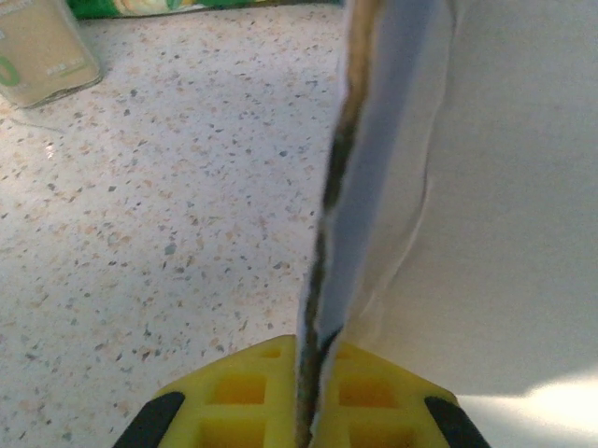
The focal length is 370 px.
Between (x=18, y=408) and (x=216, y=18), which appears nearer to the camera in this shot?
(x=18, y=408)

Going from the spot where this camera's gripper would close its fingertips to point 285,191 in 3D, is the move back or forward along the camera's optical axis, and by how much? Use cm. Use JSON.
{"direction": "forward", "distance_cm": 6.1}

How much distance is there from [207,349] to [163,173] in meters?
0.077

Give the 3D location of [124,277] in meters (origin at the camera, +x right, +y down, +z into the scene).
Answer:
(-0.066, 0.021, 0.137)

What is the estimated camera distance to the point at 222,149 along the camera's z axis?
16.2 cm

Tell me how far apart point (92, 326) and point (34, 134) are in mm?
96

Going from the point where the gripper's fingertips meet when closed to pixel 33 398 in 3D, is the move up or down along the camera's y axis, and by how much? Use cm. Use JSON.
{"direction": "down", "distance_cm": 2.4}

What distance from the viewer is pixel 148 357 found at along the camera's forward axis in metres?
0.126

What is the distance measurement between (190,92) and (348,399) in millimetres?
156

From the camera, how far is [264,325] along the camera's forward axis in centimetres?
13.2

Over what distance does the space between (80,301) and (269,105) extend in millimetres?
115

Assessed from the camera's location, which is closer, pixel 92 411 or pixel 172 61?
pixel 92 411

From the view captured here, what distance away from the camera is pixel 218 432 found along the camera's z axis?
2.31 inches

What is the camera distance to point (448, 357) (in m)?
0.089

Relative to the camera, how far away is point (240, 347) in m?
0.128

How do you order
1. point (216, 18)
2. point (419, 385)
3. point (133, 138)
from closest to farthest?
1. point (419, 385)
2. point (133, 138)
3. point (216, 18)

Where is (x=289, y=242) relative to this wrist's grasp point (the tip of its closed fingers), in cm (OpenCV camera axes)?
(-0.5, -2.7, 5.2)

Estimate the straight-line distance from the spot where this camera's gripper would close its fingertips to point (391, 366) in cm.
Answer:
2.7

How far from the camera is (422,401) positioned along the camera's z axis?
0.199 ft

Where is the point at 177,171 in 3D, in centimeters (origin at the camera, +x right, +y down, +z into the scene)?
(-5.3, -2.3, 15.7)

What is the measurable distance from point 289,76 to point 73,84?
0.101 meters

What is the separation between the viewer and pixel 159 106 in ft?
0.561

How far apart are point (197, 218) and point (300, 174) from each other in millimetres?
47

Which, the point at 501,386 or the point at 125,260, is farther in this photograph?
the point at 125,260

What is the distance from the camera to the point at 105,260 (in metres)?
0.140

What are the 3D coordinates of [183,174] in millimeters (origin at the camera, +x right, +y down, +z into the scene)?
(-50, -21, 156)

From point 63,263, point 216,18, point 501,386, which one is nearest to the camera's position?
point 501,386
